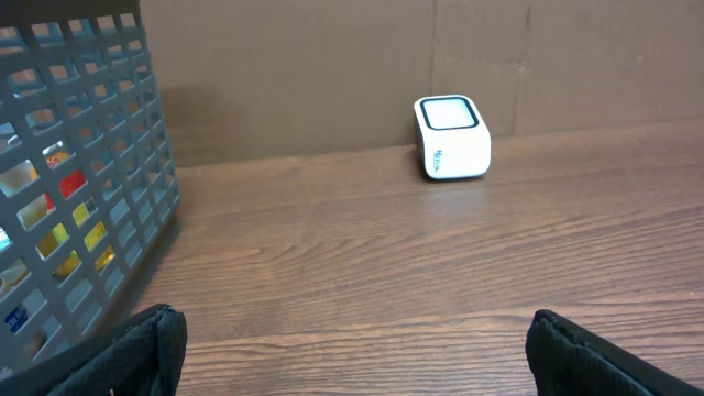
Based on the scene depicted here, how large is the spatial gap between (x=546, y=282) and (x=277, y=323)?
244 millimetres

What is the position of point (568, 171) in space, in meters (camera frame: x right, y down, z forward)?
(0.302, -0.039, 0.499)

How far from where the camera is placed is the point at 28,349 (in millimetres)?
201

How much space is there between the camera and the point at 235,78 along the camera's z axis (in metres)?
0.569

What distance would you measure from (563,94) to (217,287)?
60.8 cm

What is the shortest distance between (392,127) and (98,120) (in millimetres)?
437

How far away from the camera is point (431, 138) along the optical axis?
47.9 centimetres

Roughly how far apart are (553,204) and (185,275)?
0.428 meters

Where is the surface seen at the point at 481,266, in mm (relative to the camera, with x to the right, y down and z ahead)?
(125, 66, 348)

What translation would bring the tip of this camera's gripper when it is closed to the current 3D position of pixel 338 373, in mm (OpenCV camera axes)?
(-10, 95, 168)

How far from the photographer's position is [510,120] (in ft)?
2.025

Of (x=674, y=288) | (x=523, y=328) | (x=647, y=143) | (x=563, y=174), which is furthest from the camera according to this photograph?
(x=647, y=143)

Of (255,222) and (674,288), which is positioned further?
(255,222)

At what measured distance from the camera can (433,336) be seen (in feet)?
0.936

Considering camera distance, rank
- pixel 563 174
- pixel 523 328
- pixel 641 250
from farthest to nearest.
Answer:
1. pixel 563 174
2. pixel 641 250
3. pixel 523 328

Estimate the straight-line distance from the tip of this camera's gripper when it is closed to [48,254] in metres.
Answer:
0.234

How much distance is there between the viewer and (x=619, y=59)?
22.60 inches

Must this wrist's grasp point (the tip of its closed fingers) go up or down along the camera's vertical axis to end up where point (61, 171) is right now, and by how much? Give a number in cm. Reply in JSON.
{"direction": "up", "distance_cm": 5.2}

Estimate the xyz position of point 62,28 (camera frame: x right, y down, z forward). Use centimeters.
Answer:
(-19.3, -11.4, 23.5)

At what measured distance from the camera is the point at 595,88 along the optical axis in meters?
0.595

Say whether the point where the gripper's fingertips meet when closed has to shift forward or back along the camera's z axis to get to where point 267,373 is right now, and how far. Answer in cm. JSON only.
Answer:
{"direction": "forward", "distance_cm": 17.2}

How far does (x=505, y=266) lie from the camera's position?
0.346m

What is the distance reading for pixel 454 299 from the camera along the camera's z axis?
31.5 centimetres

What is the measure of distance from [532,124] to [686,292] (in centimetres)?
38.4

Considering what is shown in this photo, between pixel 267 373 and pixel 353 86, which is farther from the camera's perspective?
pixel 353 86

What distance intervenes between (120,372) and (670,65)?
0.806 m

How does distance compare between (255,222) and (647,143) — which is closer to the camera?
(255,222)
